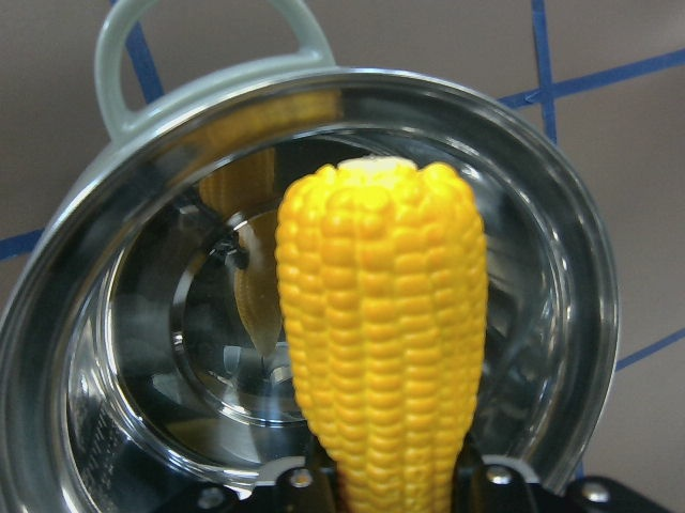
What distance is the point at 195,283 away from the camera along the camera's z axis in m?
0.250

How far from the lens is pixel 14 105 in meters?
0.234

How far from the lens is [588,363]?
22.3 centimetres

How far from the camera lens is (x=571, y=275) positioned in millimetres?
213

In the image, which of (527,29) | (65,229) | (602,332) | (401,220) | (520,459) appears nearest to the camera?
(401,220)

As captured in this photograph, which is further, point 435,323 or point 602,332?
point 602,332

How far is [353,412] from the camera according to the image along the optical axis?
125mm

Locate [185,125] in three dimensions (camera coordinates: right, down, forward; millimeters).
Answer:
(-47, -38, 143)

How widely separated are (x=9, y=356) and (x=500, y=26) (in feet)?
1.000

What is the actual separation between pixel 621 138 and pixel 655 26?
78mm

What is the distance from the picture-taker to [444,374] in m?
0.121

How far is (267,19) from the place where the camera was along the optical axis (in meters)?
0.261

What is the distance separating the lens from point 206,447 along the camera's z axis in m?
0.268

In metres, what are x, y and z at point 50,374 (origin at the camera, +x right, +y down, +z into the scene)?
(-0.096, 0.039, 0.161)

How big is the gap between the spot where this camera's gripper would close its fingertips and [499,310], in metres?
0.109

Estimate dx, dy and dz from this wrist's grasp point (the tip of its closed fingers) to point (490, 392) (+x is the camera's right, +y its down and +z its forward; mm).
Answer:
(63, 13, 97)

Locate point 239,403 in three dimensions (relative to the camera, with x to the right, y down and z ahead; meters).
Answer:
(-0.061, 0.083, 0.278)

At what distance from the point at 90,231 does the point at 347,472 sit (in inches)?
4.03

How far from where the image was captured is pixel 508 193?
0.200 m

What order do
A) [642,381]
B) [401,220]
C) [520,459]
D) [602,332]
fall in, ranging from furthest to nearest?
[642,381] > [520,459] > [602,332] > [401,220]

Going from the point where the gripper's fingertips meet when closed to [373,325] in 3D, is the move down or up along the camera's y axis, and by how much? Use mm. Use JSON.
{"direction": "up", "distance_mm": 42}

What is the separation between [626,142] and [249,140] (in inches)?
12.44

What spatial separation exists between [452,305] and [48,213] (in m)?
0.226

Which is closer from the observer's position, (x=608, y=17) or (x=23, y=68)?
(x=23, y=68)

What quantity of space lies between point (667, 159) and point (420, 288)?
1.200 ft

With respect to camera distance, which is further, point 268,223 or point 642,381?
point 642,381

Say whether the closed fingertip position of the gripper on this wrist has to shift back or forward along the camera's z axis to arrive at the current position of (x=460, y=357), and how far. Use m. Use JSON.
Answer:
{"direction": "back", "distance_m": 0.038}
